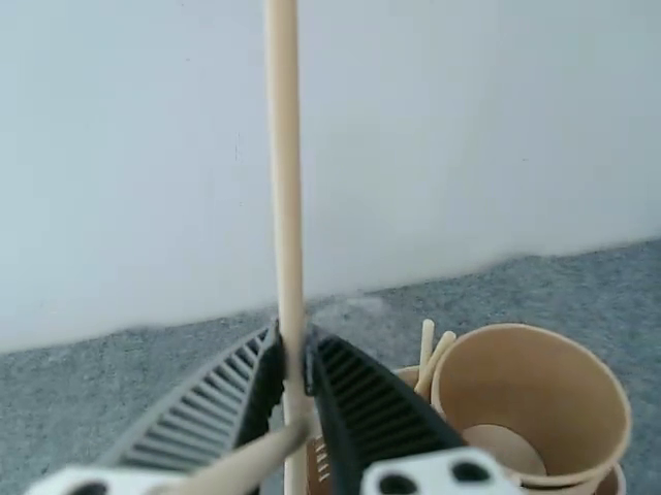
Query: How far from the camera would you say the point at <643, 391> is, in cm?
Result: 36.7 centimeters
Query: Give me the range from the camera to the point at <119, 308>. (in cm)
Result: 44.1 centimeters
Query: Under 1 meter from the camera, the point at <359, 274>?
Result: yes
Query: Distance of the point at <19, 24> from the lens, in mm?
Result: 275 millimeters
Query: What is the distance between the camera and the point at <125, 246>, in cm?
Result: 40.2 centimeters
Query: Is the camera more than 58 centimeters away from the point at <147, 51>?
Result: no
